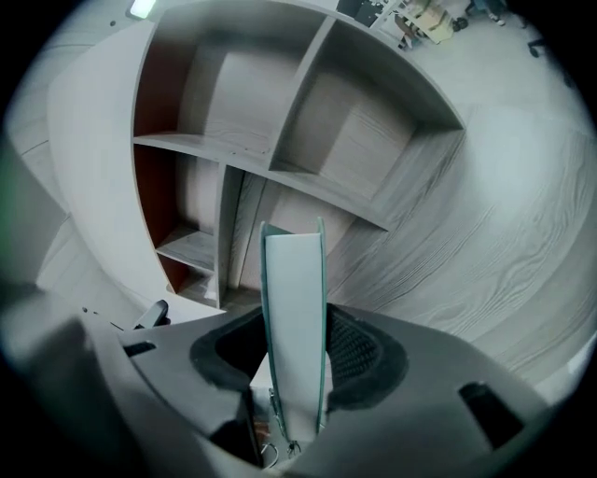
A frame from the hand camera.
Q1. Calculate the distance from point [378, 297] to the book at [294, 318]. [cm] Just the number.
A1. 25.5

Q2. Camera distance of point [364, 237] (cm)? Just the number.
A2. 35.6

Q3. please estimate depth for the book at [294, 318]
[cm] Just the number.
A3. 8.0

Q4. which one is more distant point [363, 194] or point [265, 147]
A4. point [363, 194]

